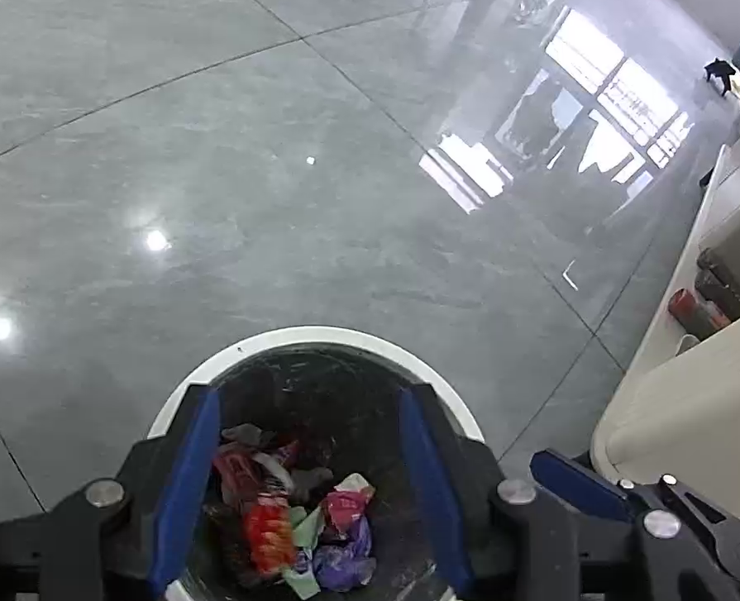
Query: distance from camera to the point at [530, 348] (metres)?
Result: Looks like 0.753 metres.
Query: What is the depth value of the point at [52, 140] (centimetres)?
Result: Roughly 63.2 centimetres.
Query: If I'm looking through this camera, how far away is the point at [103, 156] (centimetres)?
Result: It's about 65.3 centimetres away.
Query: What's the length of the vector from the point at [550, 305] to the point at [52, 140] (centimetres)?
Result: approx 83.5 centimetres
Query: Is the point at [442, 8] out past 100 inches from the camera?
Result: nope
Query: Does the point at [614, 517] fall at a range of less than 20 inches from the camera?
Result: yep
